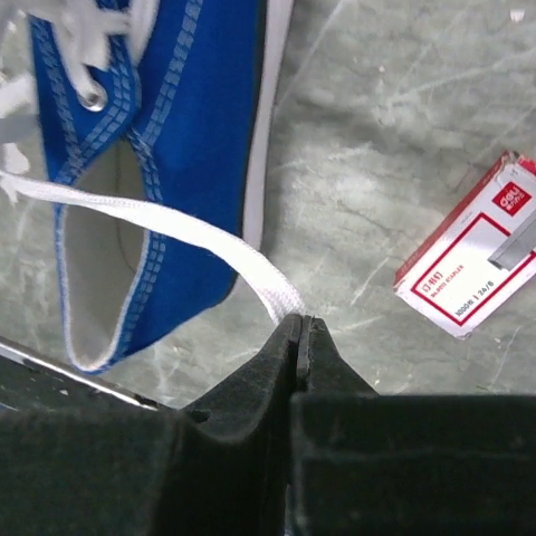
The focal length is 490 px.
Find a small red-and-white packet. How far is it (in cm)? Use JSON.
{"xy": [523, 214], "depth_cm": 17.4}
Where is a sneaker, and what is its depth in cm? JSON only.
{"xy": [159, 95], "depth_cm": 15.4}
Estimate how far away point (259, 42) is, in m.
0.16
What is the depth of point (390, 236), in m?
0.21
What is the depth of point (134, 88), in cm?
14.8
